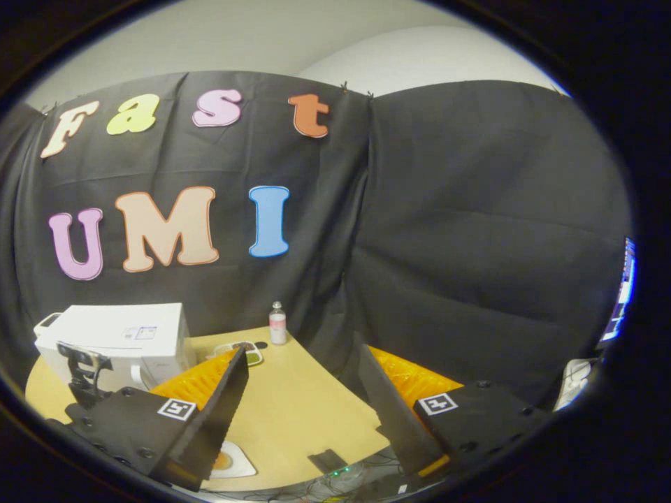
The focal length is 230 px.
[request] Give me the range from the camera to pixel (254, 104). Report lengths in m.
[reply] 0.679 meters.
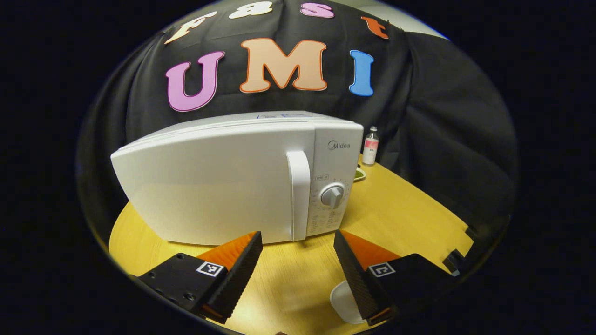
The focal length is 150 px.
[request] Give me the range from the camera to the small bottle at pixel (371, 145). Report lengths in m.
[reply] 0.540 meters.
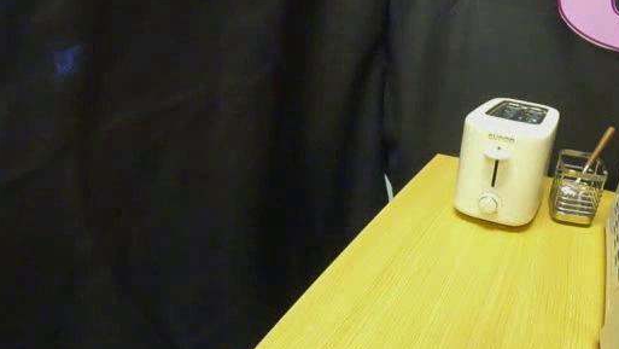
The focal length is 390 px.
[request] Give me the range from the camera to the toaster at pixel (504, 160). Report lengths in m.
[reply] 0.442 meters.
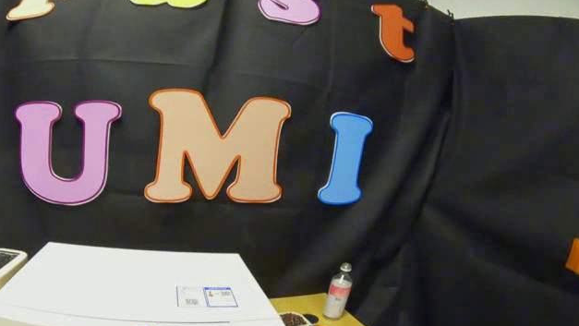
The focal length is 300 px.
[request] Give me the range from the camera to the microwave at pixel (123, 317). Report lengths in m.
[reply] 0.263 meters.
